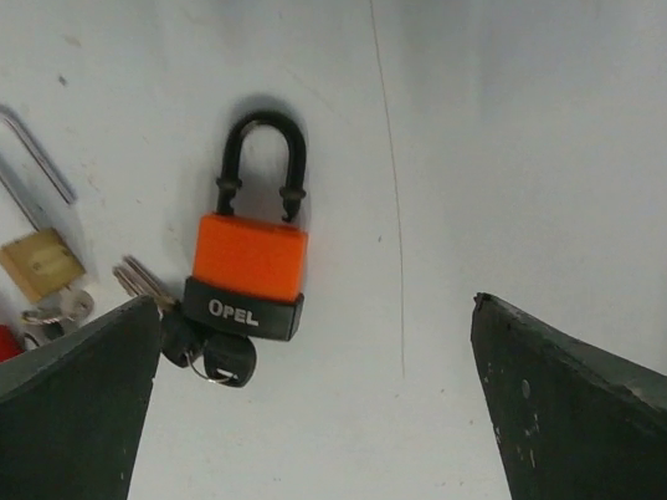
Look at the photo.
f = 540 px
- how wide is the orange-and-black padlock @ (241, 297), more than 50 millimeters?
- no
